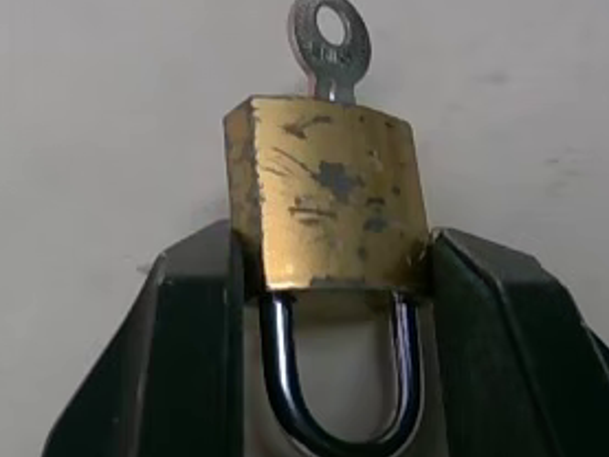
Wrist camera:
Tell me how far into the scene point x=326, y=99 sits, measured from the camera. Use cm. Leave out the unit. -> 10
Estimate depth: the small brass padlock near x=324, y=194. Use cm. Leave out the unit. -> 10
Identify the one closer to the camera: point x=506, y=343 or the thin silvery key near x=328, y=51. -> point x=506, y=343
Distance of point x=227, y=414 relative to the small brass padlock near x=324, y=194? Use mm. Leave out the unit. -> 36
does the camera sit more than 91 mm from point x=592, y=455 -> No
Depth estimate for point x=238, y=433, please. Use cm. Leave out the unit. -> 7
